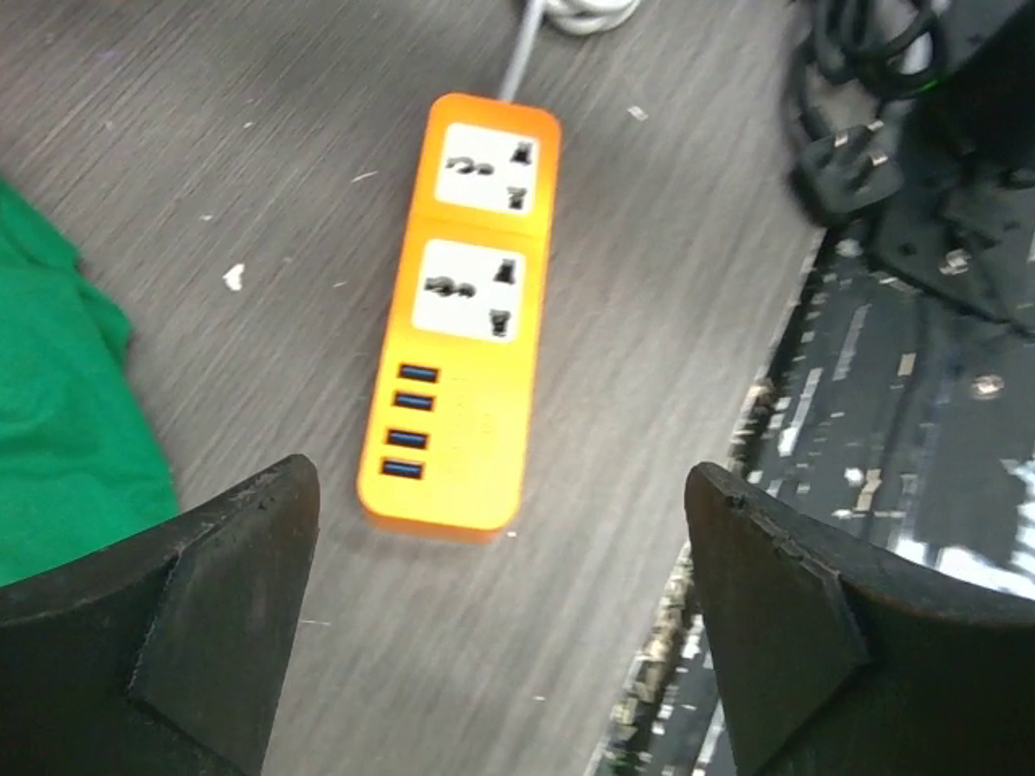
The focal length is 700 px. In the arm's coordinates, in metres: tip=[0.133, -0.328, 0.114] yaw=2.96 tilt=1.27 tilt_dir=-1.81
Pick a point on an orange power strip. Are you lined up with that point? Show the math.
Orange power strip: at (443, 459)
Going straight down, the gripper lands at: (468, 538)
Error right in the picture ≈ -0.008 m
Error up in the picture ≈ 0.022 m
Picture right, in the arm's axes = (cos(yaw), sin(yaw)) = (cos(2.96), sin(2.96)) = (-0.984, 0.181)
Picture up, in the arm's axes = (-sin(yaw), cos(yaw)) = (-0.181, -0.984)
Move = error right × picture right + error up × picture up = -0.008 × (-0.984, 0.181) + 0.022 × (-0.181, -0.984) = (0.004, -0.023) m
New position = tip + move = (0.133, -0.328) + (0.004, -0.023) = (0.137, -0.351) m
Length of the move = √(0.004² + (-0.023)²) = 0.023 m
Lined up (within 0.02 m)? 0.023 ≥ 0.02, so no
